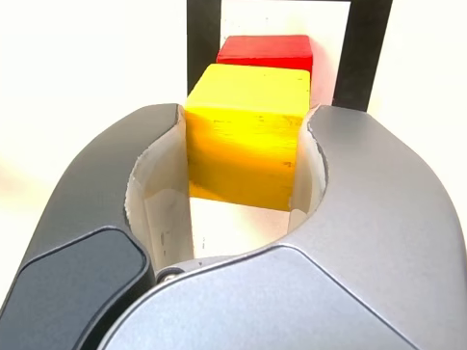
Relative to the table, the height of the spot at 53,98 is 0cm.
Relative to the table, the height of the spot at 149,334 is 17cm.
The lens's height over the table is 20cm.
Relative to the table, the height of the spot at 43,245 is 15cm.
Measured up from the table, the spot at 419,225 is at 14cm.
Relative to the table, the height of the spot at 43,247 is 15cm.
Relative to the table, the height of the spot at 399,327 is 16cm.
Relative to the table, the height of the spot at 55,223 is 15cm.
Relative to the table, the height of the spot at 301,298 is 16cm.
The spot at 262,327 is 17cm above the table.
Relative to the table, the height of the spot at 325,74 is 0cm.
